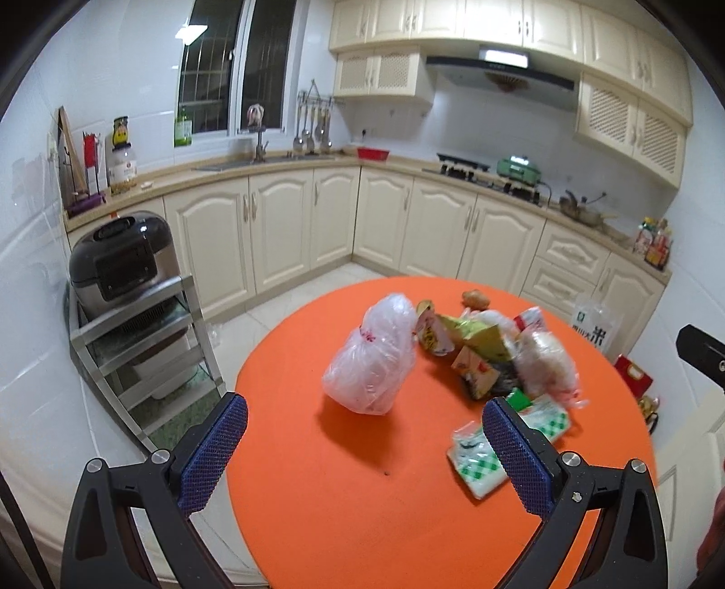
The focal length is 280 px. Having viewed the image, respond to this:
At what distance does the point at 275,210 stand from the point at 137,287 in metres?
1.085

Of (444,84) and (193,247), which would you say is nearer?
(193,247)

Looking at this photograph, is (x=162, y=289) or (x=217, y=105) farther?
(x=217, y=105)

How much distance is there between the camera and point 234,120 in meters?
1.548

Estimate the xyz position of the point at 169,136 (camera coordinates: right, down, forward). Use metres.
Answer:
(-1.205, -1.126, 1.212)

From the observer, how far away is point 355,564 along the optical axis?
15.6 cm

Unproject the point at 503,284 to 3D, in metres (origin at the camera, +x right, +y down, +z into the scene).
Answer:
(0.831, -0.205, 1.596)

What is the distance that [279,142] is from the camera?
1.880 m

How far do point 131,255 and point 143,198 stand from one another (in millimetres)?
612

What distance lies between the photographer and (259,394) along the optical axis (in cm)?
28.4

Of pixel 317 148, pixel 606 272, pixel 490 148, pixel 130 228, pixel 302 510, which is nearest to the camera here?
pixel 302 510

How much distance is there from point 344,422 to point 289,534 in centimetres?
12.4

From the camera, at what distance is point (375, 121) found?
2130 millimetres

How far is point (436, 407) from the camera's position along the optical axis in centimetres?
29.2

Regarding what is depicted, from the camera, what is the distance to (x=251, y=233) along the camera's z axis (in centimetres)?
149.8

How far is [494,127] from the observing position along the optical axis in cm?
161.1

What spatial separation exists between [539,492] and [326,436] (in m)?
0.217
